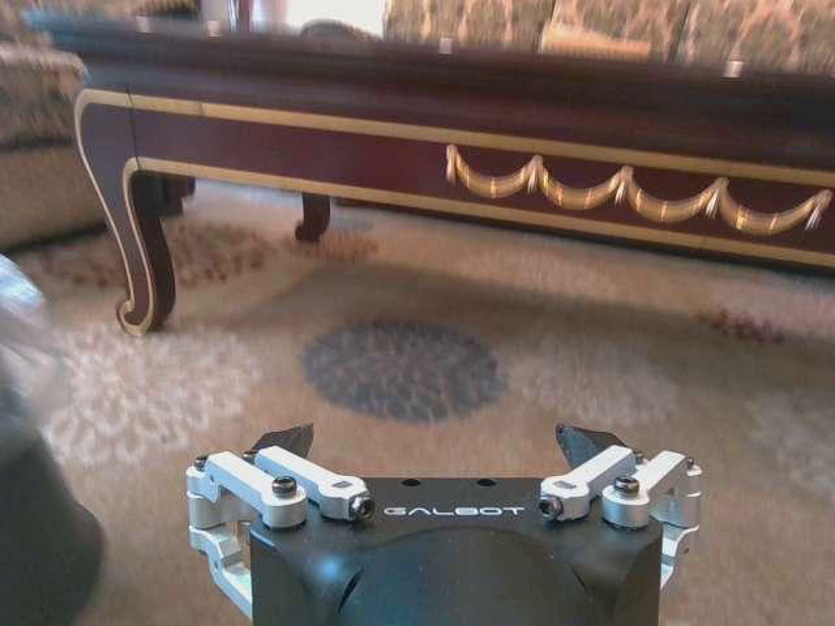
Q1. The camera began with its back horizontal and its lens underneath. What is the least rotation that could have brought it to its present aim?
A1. Approx. 67 degrees

